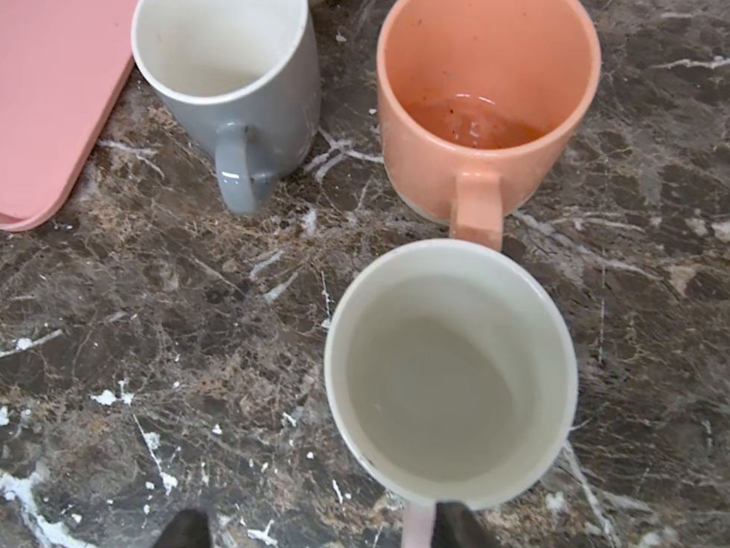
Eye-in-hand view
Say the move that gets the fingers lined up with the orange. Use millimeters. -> right 89, then up 48
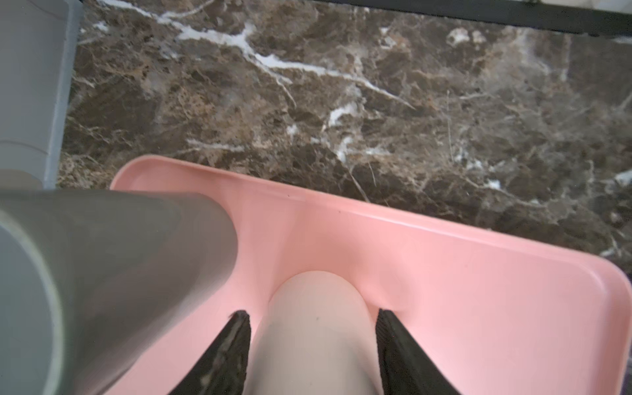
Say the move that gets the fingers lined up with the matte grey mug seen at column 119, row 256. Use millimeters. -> left 66, then up 37
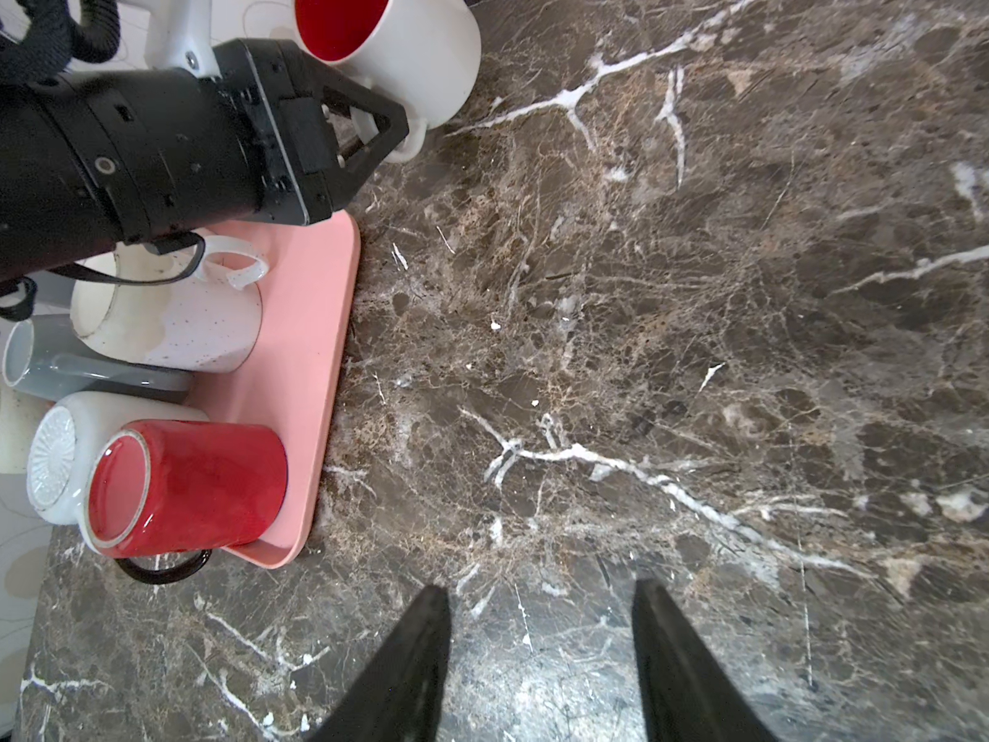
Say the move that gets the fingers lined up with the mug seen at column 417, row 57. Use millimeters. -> left 68, then up 129
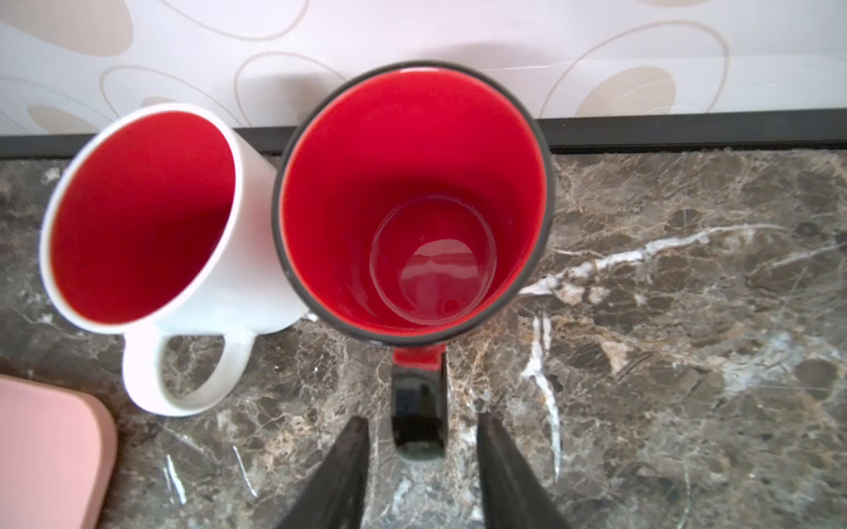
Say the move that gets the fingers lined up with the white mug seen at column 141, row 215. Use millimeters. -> left 128, then up 44
